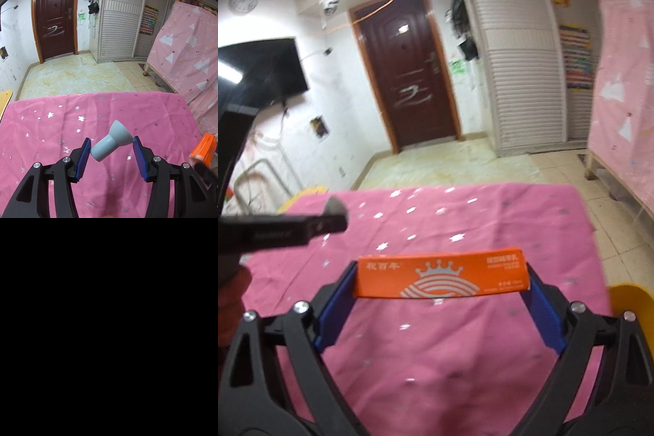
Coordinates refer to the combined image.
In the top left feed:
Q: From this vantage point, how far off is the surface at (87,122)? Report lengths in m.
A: 0.203 meters
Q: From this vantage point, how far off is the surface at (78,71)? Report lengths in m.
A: 1.604 meters
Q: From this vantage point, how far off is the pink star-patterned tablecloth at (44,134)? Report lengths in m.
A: 0.177 meters
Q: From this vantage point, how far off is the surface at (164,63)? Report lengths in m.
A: 1.176 meters
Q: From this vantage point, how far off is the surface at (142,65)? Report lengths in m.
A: 1.923 meters
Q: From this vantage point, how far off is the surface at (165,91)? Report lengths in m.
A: 1.413 meters
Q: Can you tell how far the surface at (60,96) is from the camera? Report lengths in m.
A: 0.239 meters
